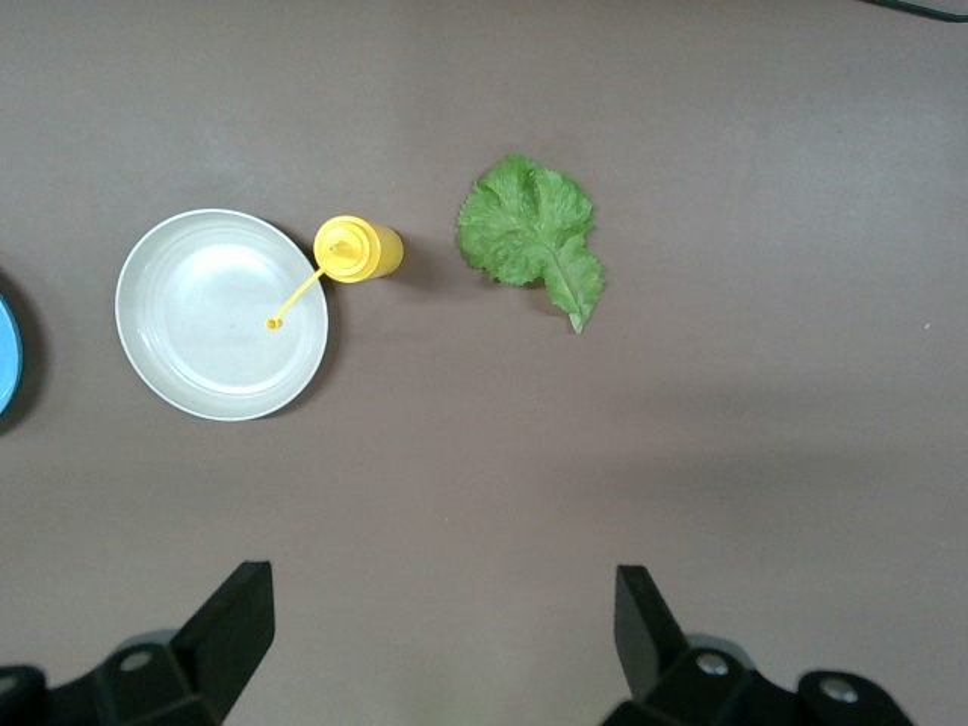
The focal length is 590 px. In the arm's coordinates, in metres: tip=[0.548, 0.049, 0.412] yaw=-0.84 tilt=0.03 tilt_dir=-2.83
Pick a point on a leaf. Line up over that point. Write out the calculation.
Leaf: at (525, 223)
Where the gripper would land: (478, 363)
Offset right in the picture ~ 0.045 m
Offset up in the picture ~ 0.133 m
Picture right, in the arm's axes = (cos(yaw), sin(yaw)) = (cos(-0.84), sin(-0.84)) = (0.667, -0.745)
Picture up, in the arm's axes = (-sin(yaw), cos(yaw)) = (0.745, 0.667)
Move = offset right * picture right + offset up * picture up = 0.045 * (0.667, -0.745) + 0.133 * (0.745, 0.667) = (0.129, 0.055) m
Target = tip + move = (0.548, 0.049) + (0.129, 0.055) = (0.677, 0.104) m
Length of the move = sqrt(0.129**2 + 0.055**2) = 0.140 m
Lined up to begin with (within 0.02 m)? 0.140 >= 0.02, so no
